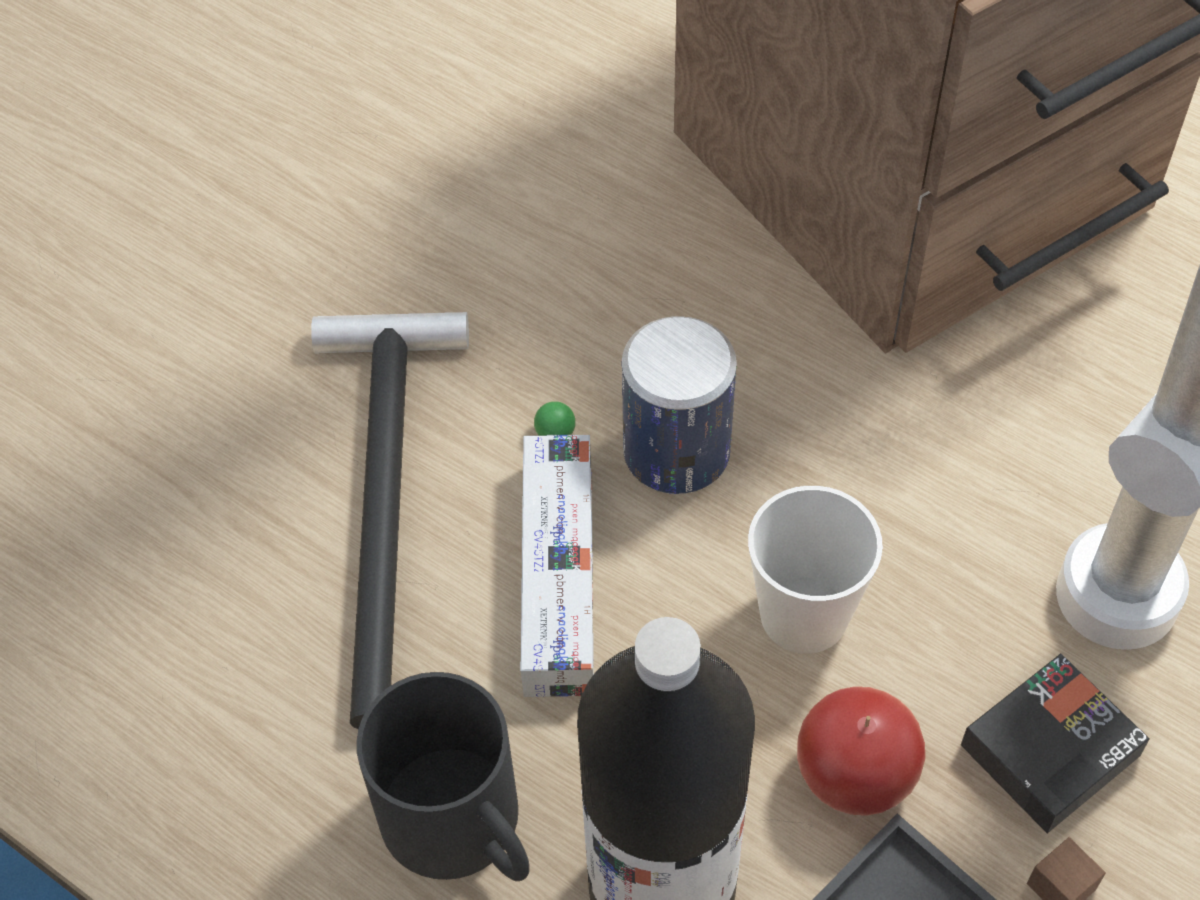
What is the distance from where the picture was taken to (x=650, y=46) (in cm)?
149.4

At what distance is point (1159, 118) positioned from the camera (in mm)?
1277

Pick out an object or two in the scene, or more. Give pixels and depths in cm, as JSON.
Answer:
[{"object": "mug", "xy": [442, 764], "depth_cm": 114.5}, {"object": "box", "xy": [1054, 742], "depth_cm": 112.0}]

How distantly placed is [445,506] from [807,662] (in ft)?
0.879

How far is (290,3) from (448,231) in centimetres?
28.8

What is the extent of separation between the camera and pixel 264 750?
115.7 cm

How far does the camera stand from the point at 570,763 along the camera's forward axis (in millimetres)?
1148

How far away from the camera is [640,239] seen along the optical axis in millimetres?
1382

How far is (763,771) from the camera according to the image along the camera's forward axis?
1142 mm

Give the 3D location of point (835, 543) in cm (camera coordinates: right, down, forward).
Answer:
(15.1, 6.0, 117.7)

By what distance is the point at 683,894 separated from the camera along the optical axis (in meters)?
0.990

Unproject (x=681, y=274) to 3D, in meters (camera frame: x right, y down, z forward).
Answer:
(0.060, -0.130, 1.362)

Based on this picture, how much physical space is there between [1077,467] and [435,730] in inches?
18.77

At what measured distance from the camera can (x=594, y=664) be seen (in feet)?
3.889

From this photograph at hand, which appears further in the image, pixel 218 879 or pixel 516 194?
pixel 516 194

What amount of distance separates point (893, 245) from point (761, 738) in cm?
34.1

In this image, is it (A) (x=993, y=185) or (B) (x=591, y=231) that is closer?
(A) (x=993, y=185)

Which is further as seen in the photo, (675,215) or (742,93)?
(675,215)
